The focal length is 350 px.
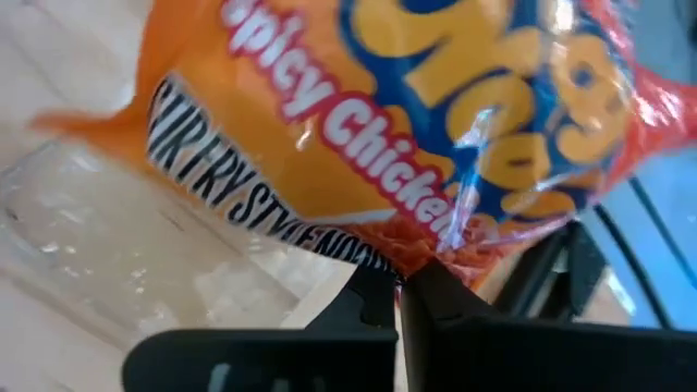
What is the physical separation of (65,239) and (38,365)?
0.058 m

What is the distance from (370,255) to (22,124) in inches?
6.78

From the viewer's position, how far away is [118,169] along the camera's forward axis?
17.1cm

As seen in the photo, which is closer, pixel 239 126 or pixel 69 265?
pixel 239 126

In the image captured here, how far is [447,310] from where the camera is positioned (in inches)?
2.52

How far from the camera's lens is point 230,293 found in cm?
19.8

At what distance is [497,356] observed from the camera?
4.1cm

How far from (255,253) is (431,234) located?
145 millimetres

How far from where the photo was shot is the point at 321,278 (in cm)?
22.3

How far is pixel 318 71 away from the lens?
0.066m

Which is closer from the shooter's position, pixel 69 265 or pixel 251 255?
pixel 69 265

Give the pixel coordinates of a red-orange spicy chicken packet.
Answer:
(414, 120)

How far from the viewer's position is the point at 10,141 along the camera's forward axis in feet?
0.500

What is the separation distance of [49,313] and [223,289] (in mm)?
77

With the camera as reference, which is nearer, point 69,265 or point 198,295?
point 69,265

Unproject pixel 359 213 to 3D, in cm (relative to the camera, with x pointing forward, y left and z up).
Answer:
(7.8, -0.1, -0.3)

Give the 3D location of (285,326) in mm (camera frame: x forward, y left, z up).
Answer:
(212, 42, -77)

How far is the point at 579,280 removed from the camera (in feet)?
1.019
